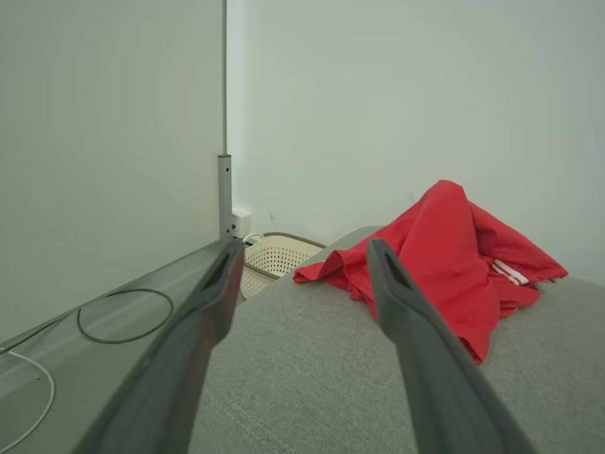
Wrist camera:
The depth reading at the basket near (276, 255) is 93.2 centimetres.
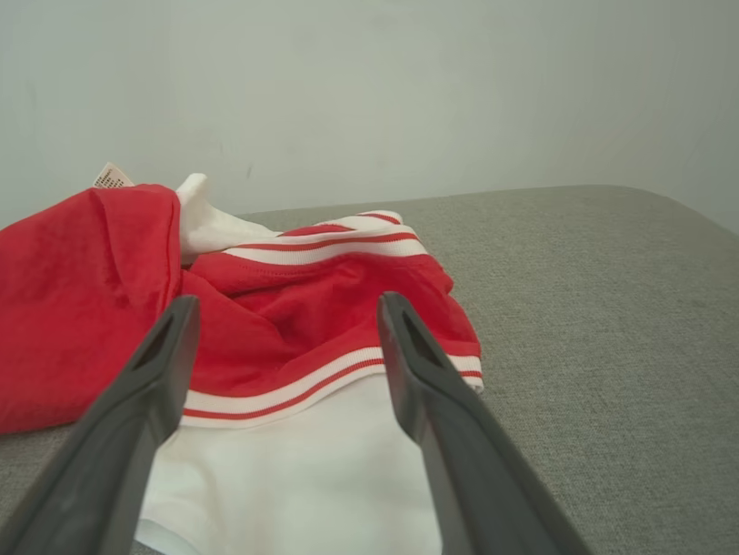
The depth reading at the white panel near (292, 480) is 18.6 centimetres.
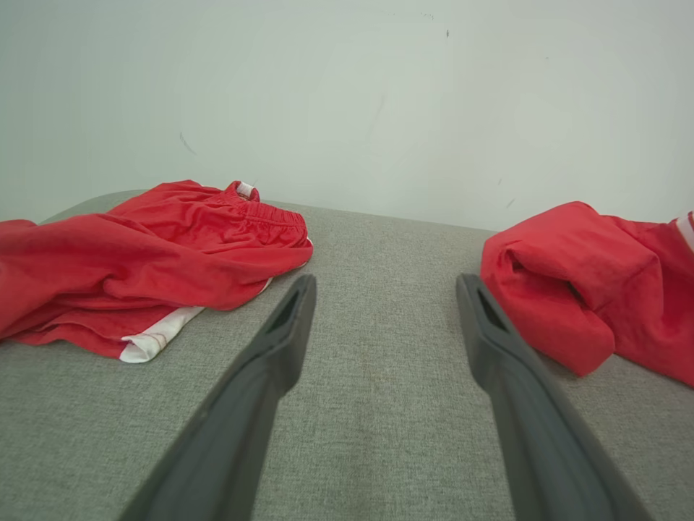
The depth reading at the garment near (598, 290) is 22.0 centimetres.
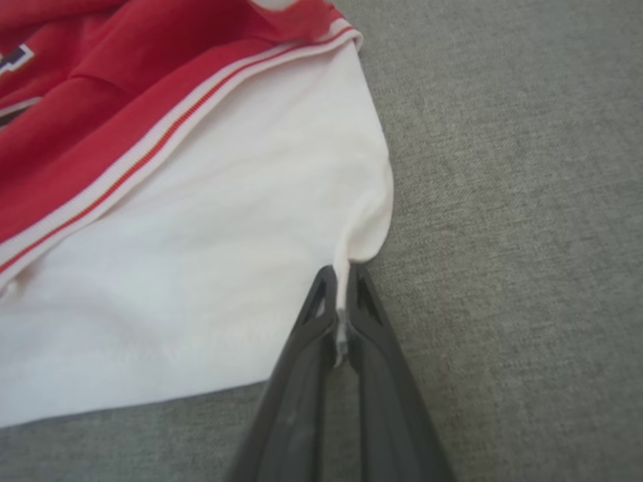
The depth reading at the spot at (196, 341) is 9.1 centimetres.
